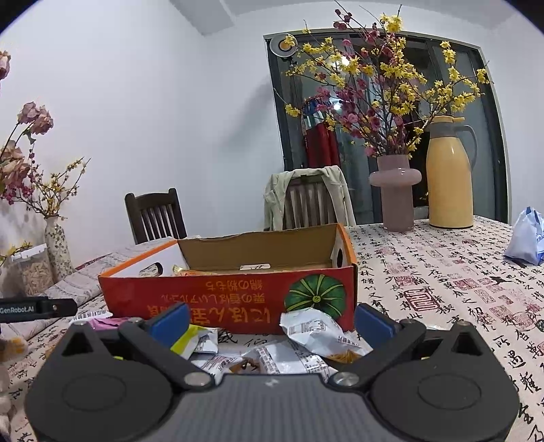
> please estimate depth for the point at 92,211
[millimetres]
785 millimetres
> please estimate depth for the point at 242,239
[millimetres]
466 millimetres
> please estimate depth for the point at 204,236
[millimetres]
1707 millimetres
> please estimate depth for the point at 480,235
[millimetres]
451 millimetres
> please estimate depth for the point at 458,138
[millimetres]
509 millimetres
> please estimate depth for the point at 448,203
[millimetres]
546 millimetres
